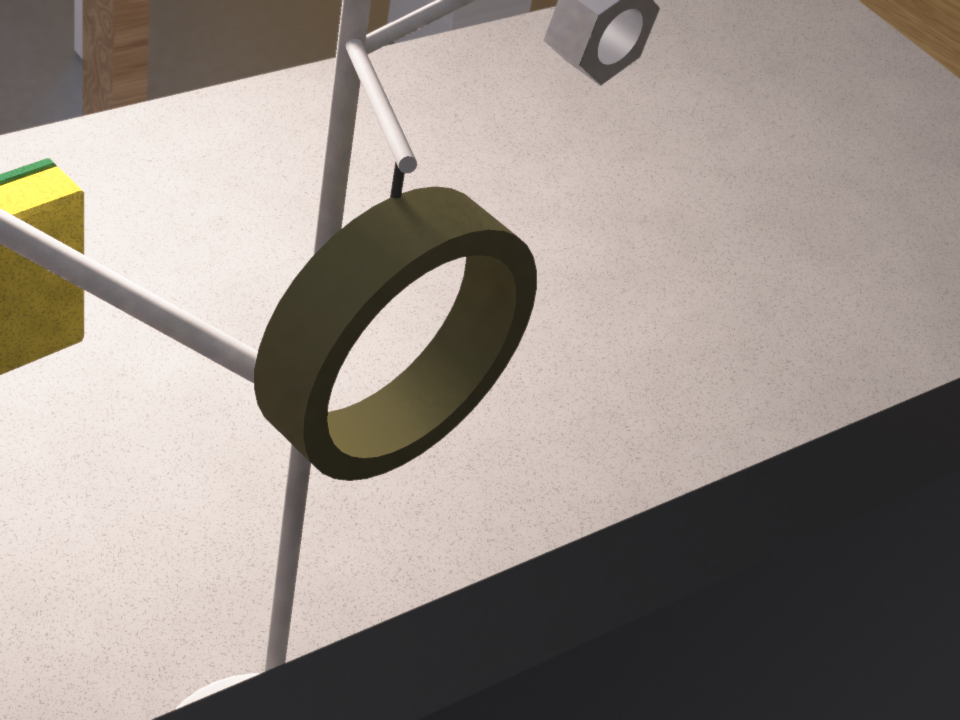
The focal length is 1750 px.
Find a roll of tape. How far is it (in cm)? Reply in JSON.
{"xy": [352, 302], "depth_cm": 49.6}
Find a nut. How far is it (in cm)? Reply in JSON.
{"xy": [601, 34], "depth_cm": 67.5}
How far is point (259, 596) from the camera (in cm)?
94.8
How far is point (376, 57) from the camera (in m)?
1.344
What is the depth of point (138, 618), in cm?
92.5
